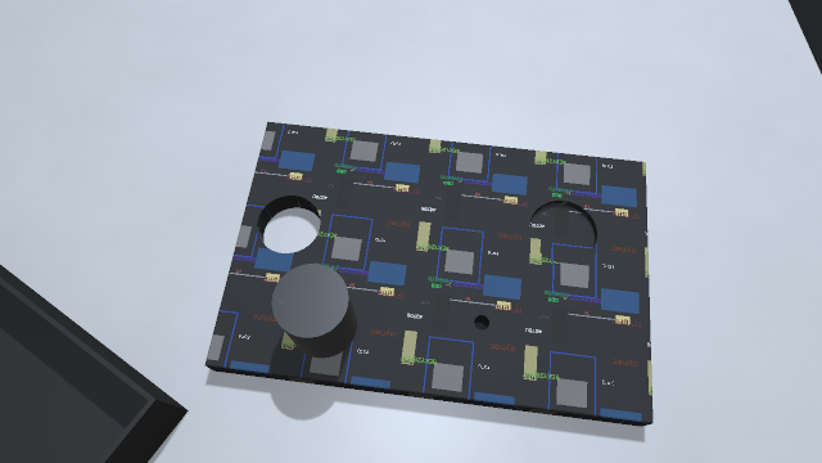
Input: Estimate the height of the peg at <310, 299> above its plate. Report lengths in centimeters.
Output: 4cm
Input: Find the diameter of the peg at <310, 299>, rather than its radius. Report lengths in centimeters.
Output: 3cm
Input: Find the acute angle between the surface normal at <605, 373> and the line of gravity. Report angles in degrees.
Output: 0 degrees
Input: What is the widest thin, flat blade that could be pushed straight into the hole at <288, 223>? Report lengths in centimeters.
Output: 3cm
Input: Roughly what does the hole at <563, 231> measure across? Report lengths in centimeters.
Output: 3cm
